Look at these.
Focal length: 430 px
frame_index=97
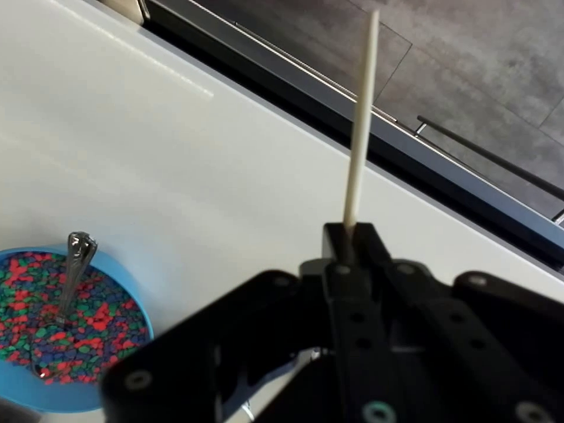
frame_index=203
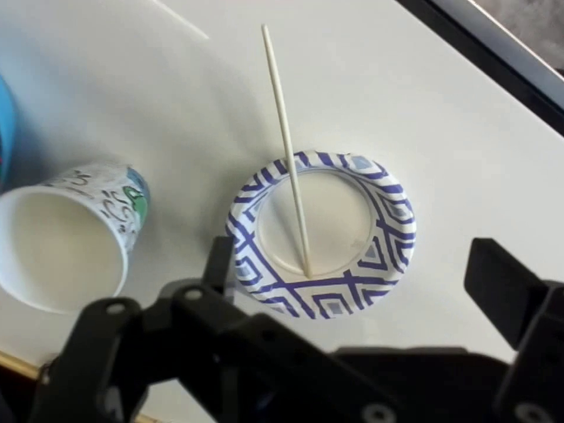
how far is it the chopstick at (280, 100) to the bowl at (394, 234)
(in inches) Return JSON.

{"result_in": 5.6}

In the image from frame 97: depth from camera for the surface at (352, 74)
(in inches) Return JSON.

{"result_in": 47.2}

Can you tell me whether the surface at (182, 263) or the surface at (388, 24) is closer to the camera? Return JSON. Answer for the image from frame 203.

{"result": "surface at (388, 24)"}

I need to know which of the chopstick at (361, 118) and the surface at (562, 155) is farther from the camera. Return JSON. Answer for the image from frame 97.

{"result": "surface at (562, 155)"}

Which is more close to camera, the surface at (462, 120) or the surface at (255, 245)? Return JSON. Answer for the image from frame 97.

{"result": "surface at (255, 245)"}

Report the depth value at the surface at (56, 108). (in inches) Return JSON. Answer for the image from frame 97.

{"result_in": 14.1}

